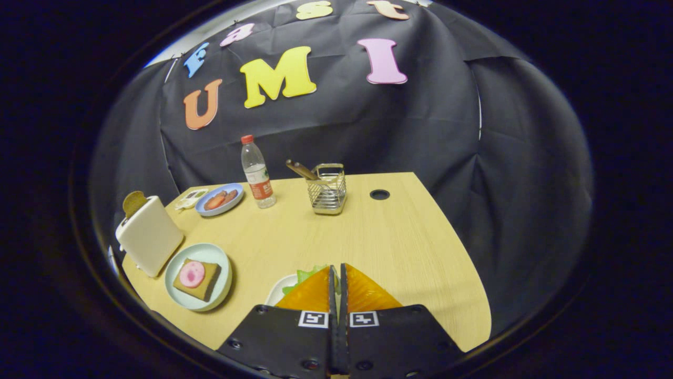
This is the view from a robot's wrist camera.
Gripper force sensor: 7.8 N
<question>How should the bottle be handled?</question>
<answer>Grip it gently around the middle and keep it upright.</answer>
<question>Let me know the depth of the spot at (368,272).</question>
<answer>About 25.1 cm</answer>
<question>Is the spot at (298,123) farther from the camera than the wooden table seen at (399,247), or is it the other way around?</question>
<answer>The spot at (298,123)</answer>
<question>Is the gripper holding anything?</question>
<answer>No clearly visible object is held; the jaws are near a plate with something green on it.</answer>
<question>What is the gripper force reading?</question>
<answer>7.8 N</answer>
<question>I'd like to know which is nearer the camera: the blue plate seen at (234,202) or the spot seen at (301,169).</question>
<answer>The spot seen at (301,169)</answer>
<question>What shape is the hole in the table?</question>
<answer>Round</answer>
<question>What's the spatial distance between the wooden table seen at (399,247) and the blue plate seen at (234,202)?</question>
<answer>About 50.0 cm</answer>
